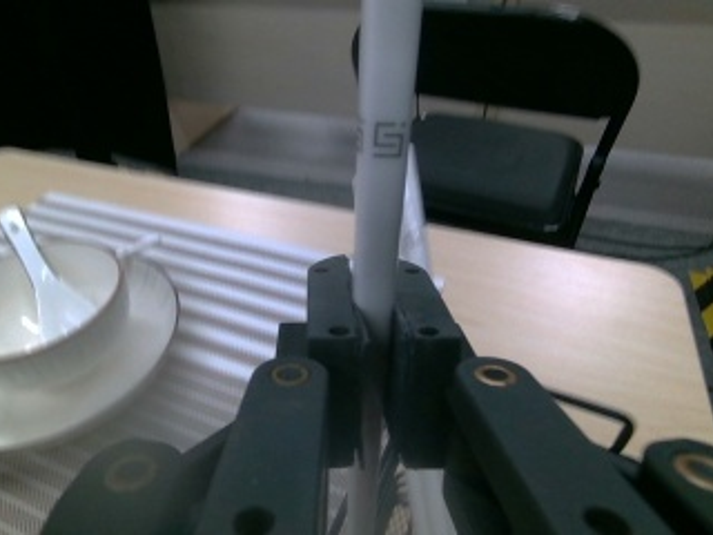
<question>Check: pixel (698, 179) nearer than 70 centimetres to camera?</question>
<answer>no</answer>
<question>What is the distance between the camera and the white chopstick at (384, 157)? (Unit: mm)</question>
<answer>75 millimetres</answer>
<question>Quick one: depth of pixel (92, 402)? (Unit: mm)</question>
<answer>315 millimetres</answer>
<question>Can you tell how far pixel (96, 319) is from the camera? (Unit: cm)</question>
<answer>28.3 centimetres</answer>
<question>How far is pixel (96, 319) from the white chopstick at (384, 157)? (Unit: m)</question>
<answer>0.268 metres</answer>
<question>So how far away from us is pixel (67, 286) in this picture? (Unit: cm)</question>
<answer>33.5 centimetres</answer>
